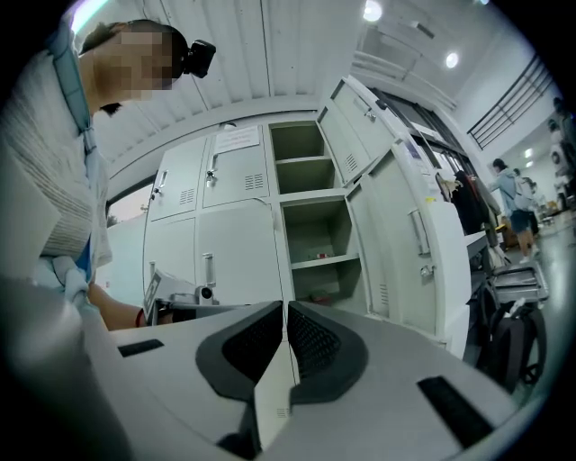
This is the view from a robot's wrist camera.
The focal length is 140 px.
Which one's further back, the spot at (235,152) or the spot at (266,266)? the spot at (235,152)
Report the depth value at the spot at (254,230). around 0.431 m
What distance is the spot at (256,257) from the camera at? around 0.414 m
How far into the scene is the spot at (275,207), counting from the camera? around 0.444 m
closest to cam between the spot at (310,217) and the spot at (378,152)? the spot at (378,152)
